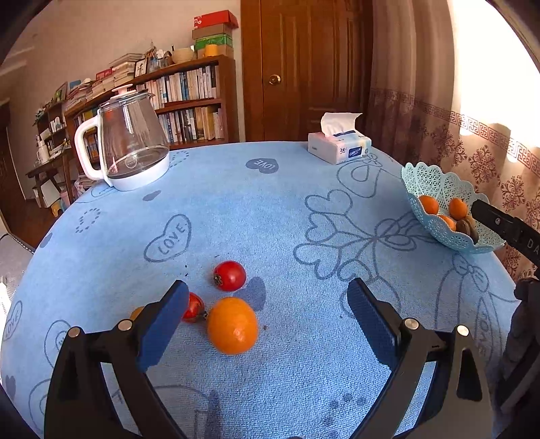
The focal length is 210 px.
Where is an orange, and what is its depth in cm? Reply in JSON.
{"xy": [231, 322], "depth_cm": 12.9}
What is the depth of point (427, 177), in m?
0.300
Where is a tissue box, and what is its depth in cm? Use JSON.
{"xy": [344, 147], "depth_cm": 38.8}
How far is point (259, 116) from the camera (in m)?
1.254
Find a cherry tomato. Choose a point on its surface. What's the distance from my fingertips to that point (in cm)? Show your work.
Where the fingertips would meet: pixel (267, 276), depth ≈ 13.1 cm
Cherry tomato: pixel (229, 275), depth ≈ 17.3 cm
Ahead = object depth - fingertip depth = 17.3 - 13.1 = 4.2 cm
Right of the fingertips ≈ -3.3 cm
Down from the fingertips ≈ 1.0 cm
Straight-line distance = √(ahead² + right² + down²) = √(4.2² + (-3.3)² + 1.0²) = 5.4 cm
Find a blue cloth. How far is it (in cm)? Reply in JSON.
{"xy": [306, 224], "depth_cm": 25.5}
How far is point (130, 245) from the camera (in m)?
0.224
